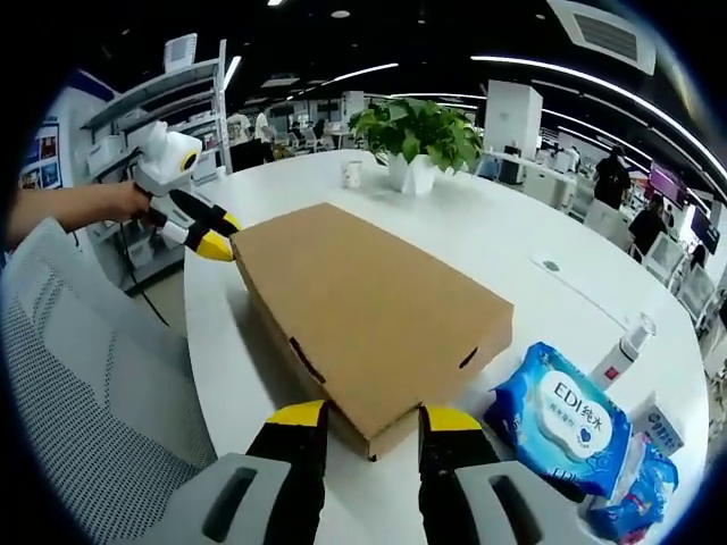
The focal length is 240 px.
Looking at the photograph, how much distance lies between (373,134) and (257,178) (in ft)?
2.193

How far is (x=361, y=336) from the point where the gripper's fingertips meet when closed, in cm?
3.7

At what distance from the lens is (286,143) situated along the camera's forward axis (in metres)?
4.814

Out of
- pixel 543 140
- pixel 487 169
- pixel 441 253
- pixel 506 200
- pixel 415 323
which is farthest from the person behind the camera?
pixel 543 140

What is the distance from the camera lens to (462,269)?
373mm

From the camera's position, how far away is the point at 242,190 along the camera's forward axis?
0.794 meters

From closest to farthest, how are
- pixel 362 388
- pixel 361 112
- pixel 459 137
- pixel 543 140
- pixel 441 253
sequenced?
pixel 362 388, pixel 441 253, pixel 459 137, pixel 361 112, pixel 543 140

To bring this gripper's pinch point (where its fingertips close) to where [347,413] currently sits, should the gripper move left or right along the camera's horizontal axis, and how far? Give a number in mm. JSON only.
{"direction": "left", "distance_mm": 24}

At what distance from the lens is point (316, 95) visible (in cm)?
476.8

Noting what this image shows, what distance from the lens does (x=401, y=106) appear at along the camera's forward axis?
46.1cm

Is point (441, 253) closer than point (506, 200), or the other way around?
point (441, 253)

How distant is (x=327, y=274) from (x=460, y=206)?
0.563m

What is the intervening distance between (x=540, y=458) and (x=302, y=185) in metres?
0.904

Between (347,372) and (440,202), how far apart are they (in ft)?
2.036

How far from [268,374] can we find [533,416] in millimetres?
256

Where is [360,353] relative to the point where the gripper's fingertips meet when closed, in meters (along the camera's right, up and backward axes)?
(-0.018, 0.021, -0.004)

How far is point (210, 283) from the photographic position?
13.41 inches

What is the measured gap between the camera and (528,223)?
1.882ft

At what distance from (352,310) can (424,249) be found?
294mm

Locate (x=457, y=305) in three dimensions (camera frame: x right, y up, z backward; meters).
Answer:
(0.059, -0.009, -0.164)

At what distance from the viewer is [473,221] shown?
0.534 m

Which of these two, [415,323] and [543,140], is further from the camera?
[543,140]

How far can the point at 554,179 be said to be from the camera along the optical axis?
2.028 m

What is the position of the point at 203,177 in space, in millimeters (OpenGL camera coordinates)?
(-1498, 1019, -1553)

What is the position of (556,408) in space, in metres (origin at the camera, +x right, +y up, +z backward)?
(0.164, -0.104, -0.151)

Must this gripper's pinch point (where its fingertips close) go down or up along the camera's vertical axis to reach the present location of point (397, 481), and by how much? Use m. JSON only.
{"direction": "down", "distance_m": 0.096}

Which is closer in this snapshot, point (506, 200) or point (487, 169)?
point (506, 200)
